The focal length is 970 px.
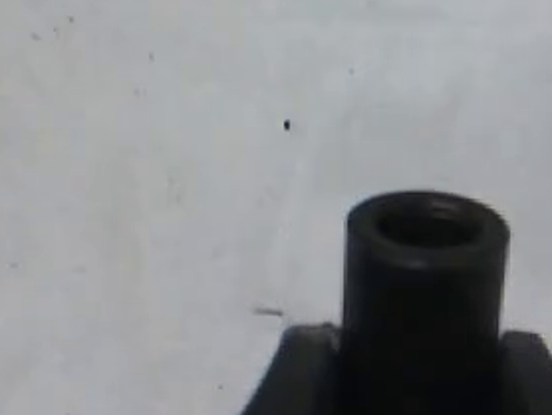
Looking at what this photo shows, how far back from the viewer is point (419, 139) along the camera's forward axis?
0.234 m

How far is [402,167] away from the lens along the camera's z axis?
23.4 centimetres

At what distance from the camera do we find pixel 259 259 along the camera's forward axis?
0.238m

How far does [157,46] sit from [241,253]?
0.054 metres

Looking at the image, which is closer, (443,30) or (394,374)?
(394,374)

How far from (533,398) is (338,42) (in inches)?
5.87

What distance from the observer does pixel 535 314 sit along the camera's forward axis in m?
0.232

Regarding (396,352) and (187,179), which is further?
(187,179)

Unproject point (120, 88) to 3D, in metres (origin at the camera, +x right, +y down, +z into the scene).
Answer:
(-0.037, -0.029, 0.240)

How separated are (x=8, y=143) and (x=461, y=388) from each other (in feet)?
0.538

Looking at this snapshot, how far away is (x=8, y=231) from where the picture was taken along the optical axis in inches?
9.58

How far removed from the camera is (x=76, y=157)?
9.50 inches

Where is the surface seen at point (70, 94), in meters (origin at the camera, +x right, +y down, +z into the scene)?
(-0.049, -0.027, 0.241)

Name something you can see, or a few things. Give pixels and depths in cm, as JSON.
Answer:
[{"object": "black sleeve", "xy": [427, 261], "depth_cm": 10.2}]

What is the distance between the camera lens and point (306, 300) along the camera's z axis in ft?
0.778

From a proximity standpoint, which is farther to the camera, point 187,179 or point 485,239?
point 187,179

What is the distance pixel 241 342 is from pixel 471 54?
0.089m

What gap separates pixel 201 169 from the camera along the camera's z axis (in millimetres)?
239
